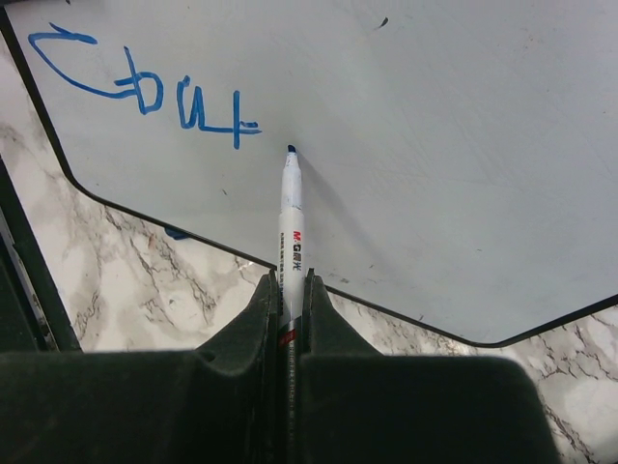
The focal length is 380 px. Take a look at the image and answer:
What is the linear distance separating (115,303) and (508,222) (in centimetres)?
28.1

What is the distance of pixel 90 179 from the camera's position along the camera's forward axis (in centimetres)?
22.5

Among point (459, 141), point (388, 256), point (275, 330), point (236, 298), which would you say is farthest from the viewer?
point (236, 298)

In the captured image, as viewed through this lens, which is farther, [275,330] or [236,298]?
[236,298]

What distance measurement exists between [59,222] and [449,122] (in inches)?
12.06

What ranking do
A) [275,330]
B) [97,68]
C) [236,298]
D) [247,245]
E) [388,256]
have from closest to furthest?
[275,330]
[97,68]
[388,256]
[247,245]
[236,298]

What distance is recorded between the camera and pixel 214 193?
0.203 m

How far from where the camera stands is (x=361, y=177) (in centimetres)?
16.4

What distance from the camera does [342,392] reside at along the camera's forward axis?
0.101 feet

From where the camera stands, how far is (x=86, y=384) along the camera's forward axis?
1.24 inches

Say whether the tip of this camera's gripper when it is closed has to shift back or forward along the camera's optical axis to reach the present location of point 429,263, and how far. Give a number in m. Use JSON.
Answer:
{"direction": "forward", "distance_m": 0.051}

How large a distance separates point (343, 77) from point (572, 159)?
0.084 meters

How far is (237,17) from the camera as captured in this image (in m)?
0.125

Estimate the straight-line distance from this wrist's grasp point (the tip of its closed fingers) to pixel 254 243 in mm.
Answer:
88

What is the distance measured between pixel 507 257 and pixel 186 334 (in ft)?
0.748

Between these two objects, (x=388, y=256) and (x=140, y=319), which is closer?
(x=388, y=256)

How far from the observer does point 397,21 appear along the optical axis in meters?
0.112

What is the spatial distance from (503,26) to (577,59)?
23 millimetres

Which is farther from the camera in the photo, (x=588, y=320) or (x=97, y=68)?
(x=588, y=320)

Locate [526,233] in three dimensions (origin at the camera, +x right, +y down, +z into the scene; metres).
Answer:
(0.093, 0.000, 0.163)

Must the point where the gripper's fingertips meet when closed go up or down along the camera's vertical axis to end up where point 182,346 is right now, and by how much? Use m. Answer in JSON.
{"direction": "down", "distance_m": 0.066}

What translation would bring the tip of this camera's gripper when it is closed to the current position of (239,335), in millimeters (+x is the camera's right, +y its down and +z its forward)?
(-10, 3, -64)

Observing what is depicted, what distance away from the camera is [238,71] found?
0.140 metres

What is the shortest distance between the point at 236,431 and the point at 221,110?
0.133m

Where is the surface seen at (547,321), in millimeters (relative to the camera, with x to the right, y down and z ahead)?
(132, 49, 210)

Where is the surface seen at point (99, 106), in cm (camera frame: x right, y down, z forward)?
(-9.9, -5.9, 17.6)

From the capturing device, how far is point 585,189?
13.8 centimetres
